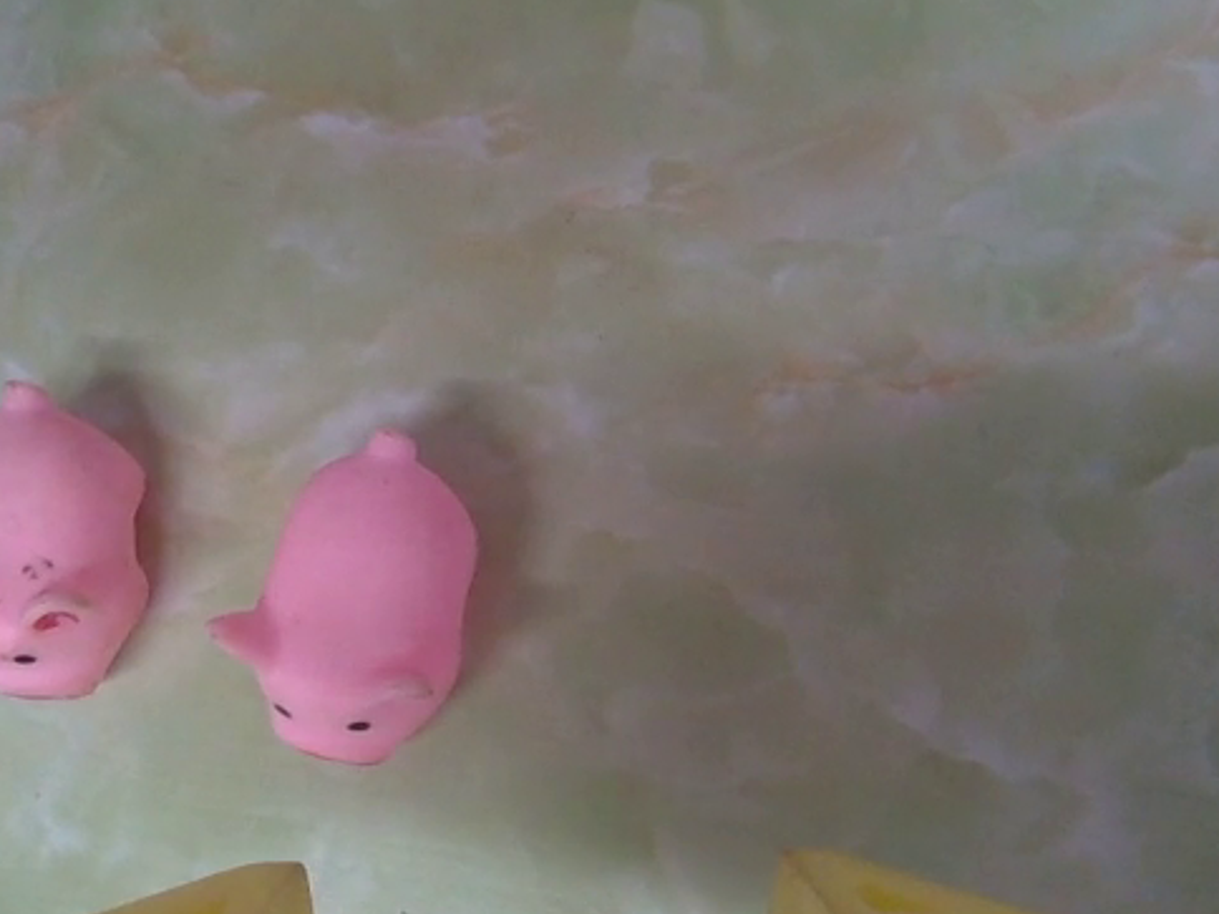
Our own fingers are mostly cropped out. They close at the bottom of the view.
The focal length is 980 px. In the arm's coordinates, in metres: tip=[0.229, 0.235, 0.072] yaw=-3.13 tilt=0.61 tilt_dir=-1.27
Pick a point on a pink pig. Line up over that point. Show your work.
Pink pig: at (31, 587)
Where the gripper would land: (616, 811)
Offset right in the picture ~ -0.084 m
Offset up in the picture ~ 0.035 m
Picture right, in the arm's axes = (cos(yaw), sin(yaw)) = (cos(-3.13), sin(-3.13)) = (-1.000, -0.012)
Picture up, in the arm's axes = (-sin(yaw), cos(yaw)) = (0.012, -1.000)
Move = offset right * picture right + offset up * picture up = -0.084 * (-1.000, -0.012) + 0.035 * (0.012, -1.000) = (0.084, -0.034) m
New position = tip + move = (0.229, 0.235) + (0.084, -0.034) = (0.313, 0.201) m
Length of the move = sqrt(0.084**2 + (-0.034)**2) = 0.091 m
Lined up before the move (within 0.02 m)? 0.091 >= 0.02, so no
